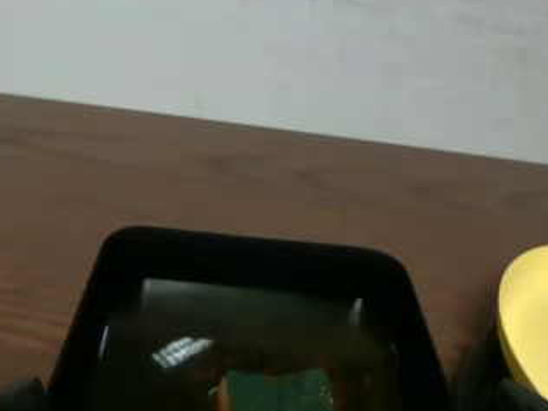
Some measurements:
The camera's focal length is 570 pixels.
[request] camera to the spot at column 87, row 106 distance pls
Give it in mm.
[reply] 599 mm.
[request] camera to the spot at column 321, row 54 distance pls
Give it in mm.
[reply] 576 mm.
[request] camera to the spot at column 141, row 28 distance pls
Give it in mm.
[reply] 561 mm.
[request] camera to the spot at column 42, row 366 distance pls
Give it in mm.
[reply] 298 mm.
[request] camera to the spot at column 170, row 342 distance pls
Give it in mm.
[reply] 320 mm.
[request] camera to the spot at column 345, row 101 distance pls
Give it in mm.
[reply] 601 mm.
